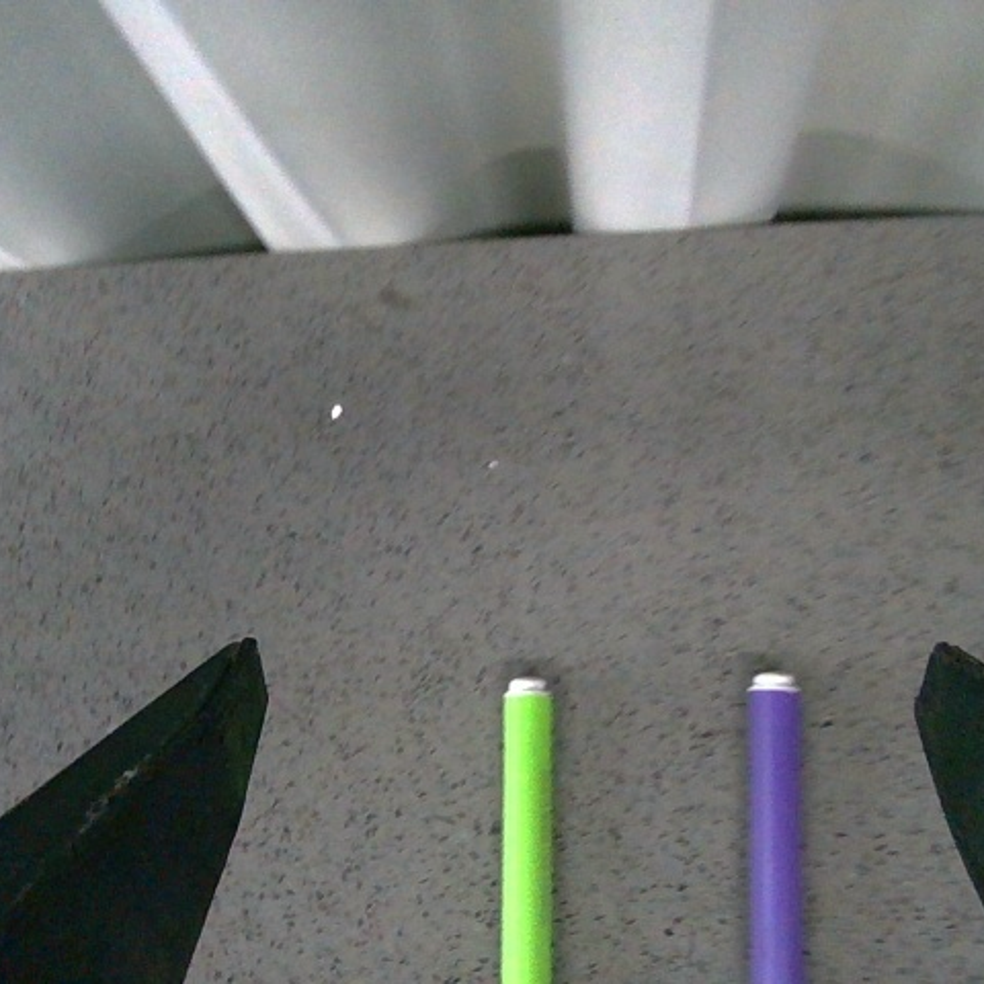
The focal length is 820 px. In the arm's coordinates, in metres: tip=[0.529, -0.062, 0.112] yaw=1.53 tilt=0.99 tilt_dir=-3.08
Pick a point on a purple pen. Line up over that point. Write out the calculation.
Purple pen: pixel (775, 823)
Where the gripper would land: (607, 817)
Offset right in the picture ≈ 0.051 m
Offset up in the picture ≈ -0.002 m
Picture right, in the arm's axes = (cos(yaw), sin(yaw)) = (cos(1.53), sin(1.53)) = (0.041, 0.999)
Picture up, in the arm's axes = (-sin(yaw), cos(yaw)) = (-0.999, 0.041)
Move = offset right × picture right + offset up × picture up = 0.051 × (0.041, 0.999) + (-0.002) × (-0.999, 0.041) = (0.004, 0.051) m
Target = tip + move = (0.529, -0.062) + (0.004, 0.051) = (0.533, -0.011) m
Length of the move = √(0.004² + 0.051²) = 0.051 m
Lined up before moving (within 0.02 m)? 0.051 ≥ 0.02, so no
